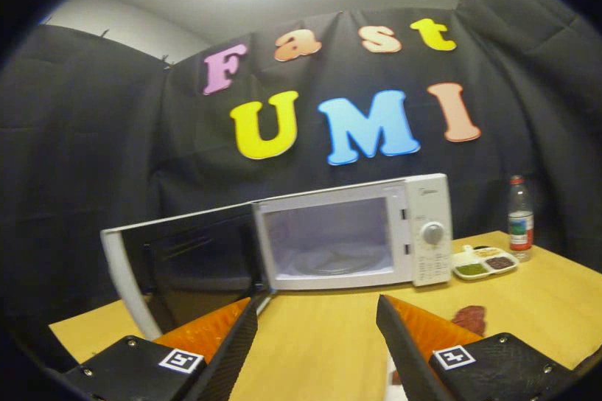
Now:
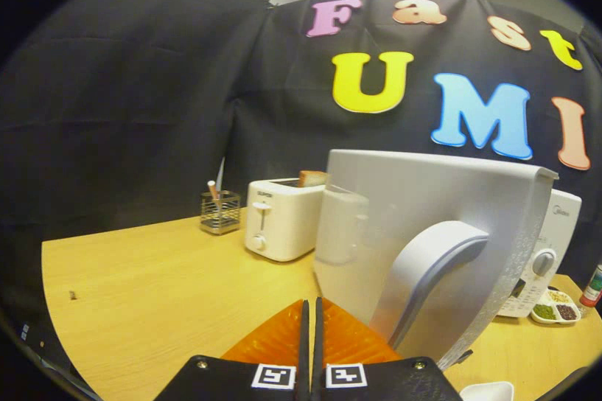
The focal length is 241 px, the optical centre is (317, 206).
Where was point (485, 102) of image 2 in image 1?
[367, 115]
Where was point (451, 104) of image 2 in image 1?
[337, 127]
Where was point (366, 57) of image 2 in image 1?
[258, 104]
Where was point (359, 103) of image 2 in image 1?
[262, 150]
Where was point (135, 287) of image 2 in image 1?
hidden
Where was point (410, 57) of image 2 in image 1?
[295, 94]
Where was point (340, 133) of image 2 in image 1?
[252, 180]
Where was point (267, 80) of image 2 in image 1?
[178, 146]
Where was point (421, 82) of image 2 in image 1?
[309, 114]
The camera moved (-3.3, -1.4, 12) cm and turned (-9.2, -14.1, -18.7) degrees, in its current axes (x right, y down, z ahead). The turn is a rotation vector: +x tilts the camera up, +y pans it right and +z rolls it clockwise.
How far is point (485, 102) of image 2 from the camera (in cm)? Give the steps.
In image 1: (367, 115)
Lens distortion: too large to triangulate
Depth by eye ≈ 56.8 cm
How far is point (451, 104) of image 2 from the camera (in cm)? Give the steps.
In image 1: (337, 127)
Lens distortion: too large to triangulate
Depth by eye ≈ 62.7 cm
